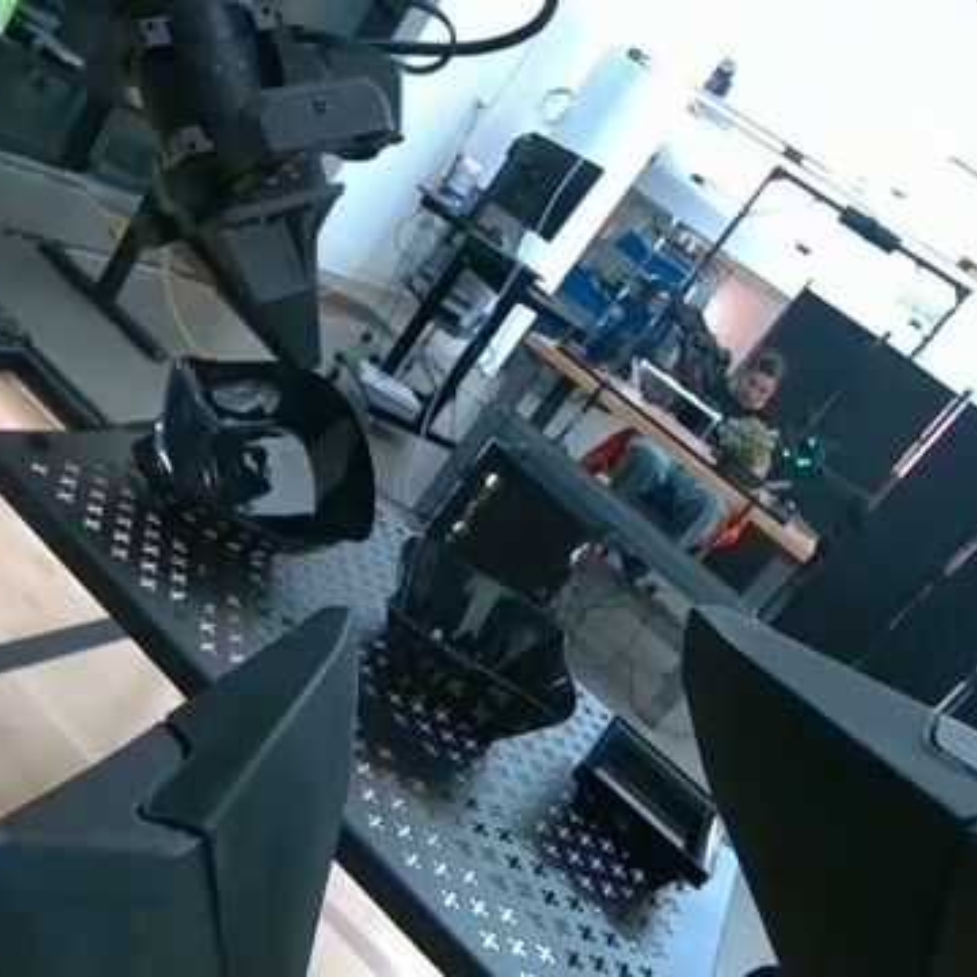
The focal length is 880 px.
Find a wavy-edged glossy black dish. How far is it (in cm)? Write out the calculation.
Position in the image: (251, 446)
Edge pixels: (166, 399), (373, 494)
Apparent size = sqrt((373 - 166)^2 + (494 - 399)^2) = 228 px
Physical size: about 9.4 cm
Distance from the camera = focal length * physical size / apparent size = 880 * 9.4 / 228 = 36.3 cm
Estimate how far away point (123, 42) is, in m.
0.347
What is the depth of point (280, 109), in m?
0.299
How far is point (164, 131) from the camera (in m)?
0.352
